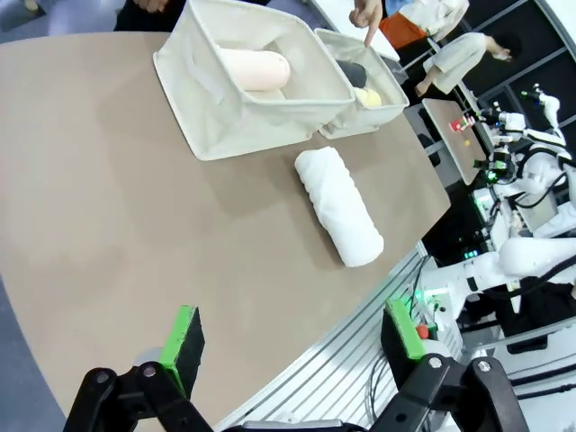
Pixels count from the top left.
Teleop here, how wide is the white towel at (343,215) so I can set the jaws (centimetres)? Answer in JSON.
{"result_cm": 8.0}
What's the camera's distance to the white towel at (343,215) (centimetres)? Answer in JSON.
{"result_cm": 52.2}
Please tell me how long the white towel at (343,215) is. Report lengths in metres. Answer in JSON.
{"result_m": 0.207}
